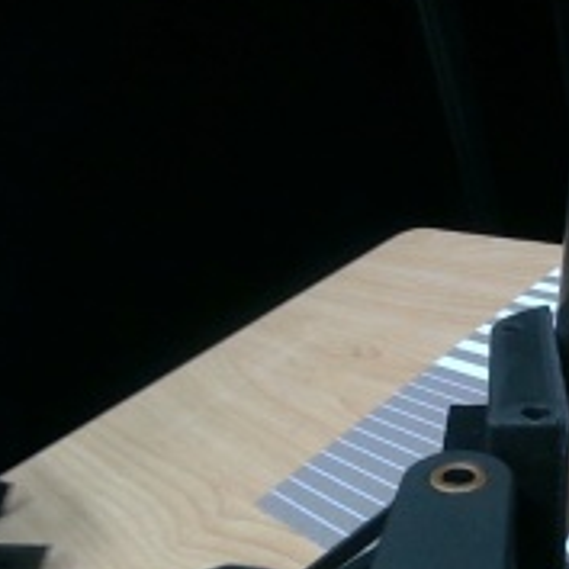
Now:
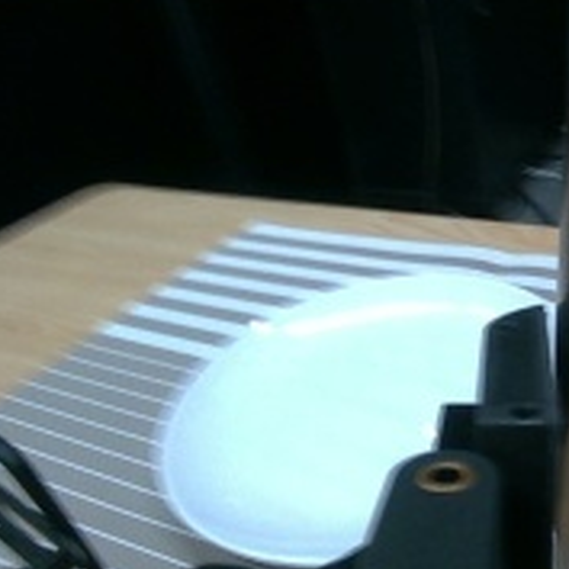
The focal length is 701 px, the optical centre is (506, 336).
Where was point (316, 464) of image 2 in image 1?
out of view
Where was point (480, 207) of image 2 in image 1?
out of view
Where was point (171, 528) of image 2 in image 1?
hidden
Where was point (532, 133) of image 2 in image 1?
out of view
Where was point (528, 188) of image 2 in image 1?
out of view
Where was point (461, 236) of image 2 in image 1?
out of view
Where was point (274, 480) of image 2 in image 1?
out of view
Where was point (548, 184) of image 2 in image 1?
out of view
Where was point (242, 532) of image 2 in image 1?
out of view
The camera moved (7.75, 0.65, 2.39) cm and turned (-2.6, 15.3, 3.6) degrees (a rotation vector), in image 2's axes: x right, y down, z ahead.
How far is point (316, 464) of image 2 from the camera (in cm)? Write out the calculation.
In image 1: out of view, so can't triangulate
Estimated depth ≈ 30.8 cm
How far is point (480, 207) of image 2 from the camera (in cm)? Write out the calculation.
In image 1: out of view, so can't triangulate
Estimated depth ≈ 167.4 cm
